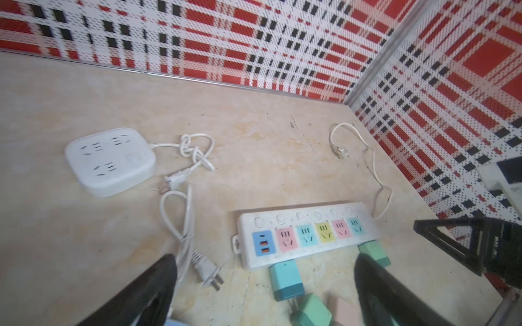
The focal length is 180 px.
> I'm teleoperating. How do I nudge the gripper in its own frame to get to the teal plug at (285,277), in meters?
0.032 meters to the right, 0.178 meters down and 0.106 meters forward
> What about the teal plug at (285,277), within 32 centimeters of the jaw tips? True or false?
True
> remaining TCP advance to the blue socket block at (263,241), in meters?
Approx. 0.143 meters
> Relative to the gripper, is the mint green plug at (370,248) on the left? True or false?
False
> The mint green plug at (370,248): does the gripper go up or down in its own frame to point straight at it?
Down
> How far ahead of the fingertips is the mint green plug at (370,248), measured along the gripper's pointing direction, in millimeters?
Approx. 189 millimeters
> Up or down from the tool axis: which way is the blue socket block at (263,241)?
Down
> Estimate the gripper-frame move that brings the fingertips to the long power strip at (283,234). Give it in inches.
1.3 inches to the right, 6.1 inches down and 6.3 inches forward
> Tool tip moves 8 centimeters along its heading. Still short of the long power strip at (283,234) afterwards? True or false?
True
